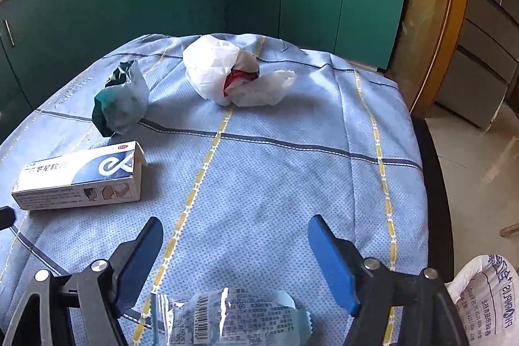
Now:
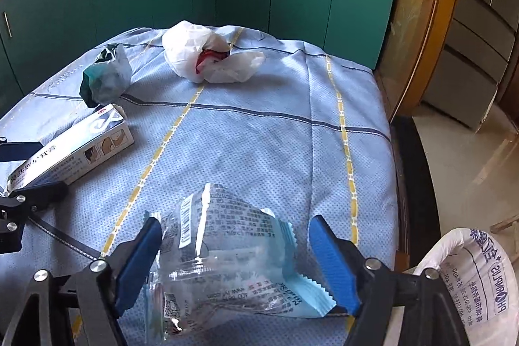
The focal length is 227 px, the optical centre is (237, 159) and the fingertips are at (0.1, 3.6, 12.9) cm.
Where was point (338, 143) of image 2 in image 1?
[377, 178]
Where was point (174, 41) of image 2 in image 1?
[198, 59]
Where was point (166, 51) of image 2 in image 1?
[188, 69]
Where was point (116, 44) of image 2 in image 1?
[129, 59]
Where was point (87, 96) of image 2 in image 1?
[101, 124]
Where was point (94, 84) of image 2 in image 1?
[108, 109]
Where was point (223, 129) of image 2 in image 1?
[261, 168]
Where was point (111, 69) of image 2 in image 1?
[126, 93]
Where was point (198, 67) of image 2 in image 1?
[226, 90]
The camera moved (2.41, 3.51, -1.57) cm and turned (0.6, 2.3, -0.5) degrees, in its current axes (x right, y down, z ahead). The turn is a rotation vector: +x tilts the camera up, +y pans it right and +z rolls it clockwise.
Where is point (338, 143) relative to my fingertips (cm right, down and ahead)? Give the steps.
Match in image 1: (377, 178)
Lens distortion: too large to triangulate
Depth by eye ≈ 19.2 cm
Right of the camera ≈ 9.3 cm
Down from the camera ≈ -1.5 cm
From the fingertips = (right, down, depth) − fingertips = (9.3, -1.5, 19.2) − (0.1, 3.6, 12.9) = (9.2, -5.1, 6.3) cm
If I closed now, would that point be between the fingertips? no
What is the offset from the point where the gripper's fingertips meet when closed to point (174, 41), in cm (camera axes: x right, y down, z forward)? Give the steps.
Match in image 1: (198, 59)
Lens distortion: too large to triangulate
Depth by eye ≈ 22.1 cm
Right of the camera ≈ -7.0 cm
Down from the camera ≈ -13.2 cm
From the fingertips = (right, down, depth) − fingertips = (-7.0, -13.2, 22.1) − (0.1, 3.6, 12.9) = (-7.1, -16.8, 9.2) cm
If I closed now, would that point be between the fingertips? no
